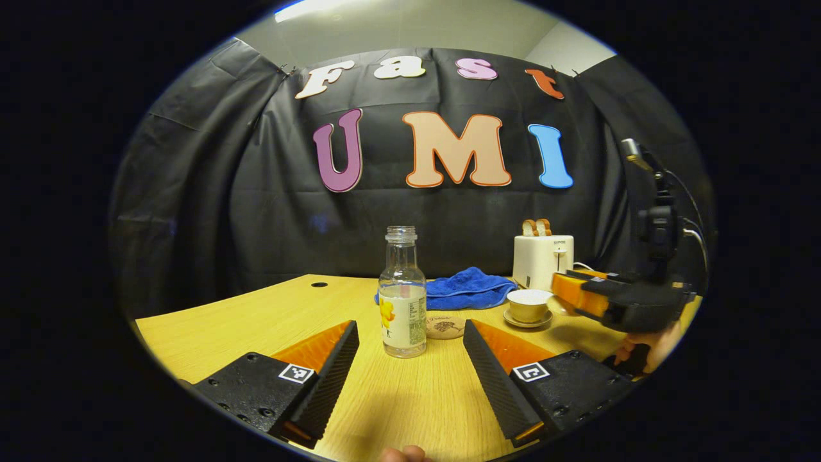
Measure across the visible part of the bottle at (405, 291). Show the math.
Actual size ≈ 5.7 cm
Edges: (378, 291), (426, 291)
Size in the image = 426 - 378 = 48 px
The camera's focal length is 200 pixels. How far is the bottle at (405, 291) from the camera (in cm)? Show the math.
Distance from the camera = focal length × actual size / size in the image = 200 × 5.7 / 48 = 23.8 cm
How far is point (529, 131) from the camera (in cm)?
56.1
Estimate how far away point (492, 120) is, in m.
0.575
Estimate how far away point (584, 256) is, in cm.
52.9
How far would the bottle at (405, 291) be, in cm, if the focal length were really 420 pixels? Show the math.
Distance from the camera = focal length × actual size / size in the image = 420 × 5.7 / 48 = 49.9 cm
